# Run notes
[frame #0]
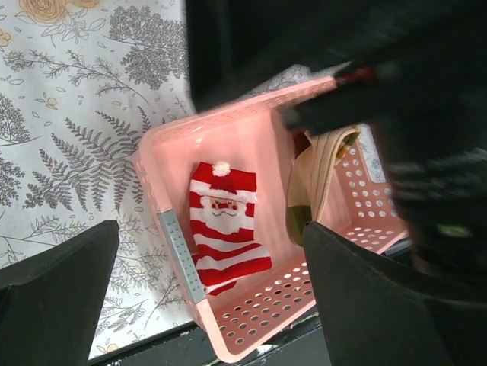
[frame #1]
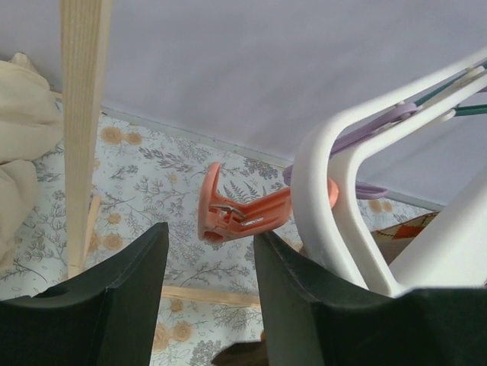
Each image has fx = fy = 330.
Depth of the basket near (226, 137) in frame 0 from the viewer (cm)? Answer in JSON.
{"result_cm": 38.2}
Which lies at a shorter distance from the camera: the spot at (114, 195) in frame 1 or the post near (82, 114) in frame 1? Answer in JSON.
{"result": "post near (82, 114) in frame 1"}
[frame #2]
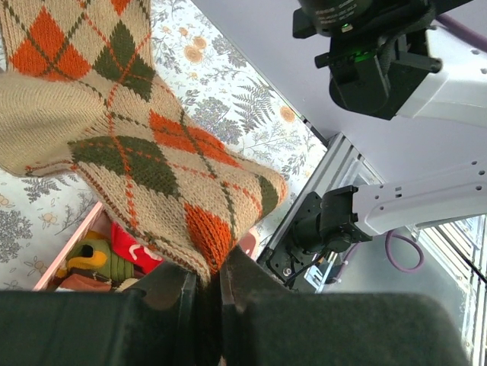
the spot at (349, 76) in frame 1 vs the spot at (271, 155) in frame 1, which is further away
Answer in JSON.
{"result": "spot at (271, 155) in frame 1"}
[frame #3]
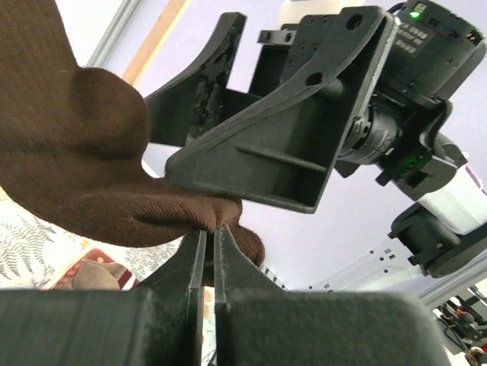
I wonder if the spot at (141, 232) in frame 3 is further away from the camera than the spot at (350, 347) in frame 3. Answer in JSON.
{"result": true}
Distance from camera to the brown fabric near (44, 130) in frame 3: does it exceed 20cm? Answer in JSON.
{"result": false}
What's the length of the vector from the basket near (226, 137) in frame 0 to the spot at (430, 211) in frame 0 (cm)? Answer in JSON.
{"result_cm": 29.0}
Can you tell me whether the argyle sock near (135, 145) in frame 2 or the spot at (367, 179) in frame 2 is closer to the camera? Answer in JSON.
{"result": "argyle sock near (135, 145) in frame 2"}
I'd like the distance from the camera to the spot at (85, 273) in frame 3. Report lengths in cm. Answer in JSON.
{"result_cm": 36.5}
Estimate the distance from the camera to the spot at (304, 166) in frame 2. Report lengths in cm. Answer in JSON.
{"result_cm": 70.5}
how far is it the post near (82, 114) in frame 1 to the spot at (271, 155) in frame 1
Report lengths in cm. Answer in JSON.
{"result_cm": 62.4}
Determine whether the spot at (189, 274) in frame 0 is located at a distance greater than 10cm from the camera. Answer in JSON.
{"result": true}
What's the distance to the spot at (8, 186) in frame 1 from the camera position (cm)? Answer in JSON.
{"result_cm": 39.4}
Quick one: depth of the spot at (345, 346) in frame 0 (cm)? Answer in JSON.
{"result_cm": 10.6}
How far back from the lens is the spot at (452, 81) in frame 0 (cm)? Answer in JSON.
{"result_cm": 8.8}
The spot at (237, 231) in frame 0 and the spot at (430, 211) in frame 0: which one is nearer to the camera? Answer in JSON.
{"result": "spot at (430, 211) in frame 0"}
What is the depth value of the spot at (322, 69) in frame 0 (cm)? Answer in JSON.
{"result_cm": 7.8}
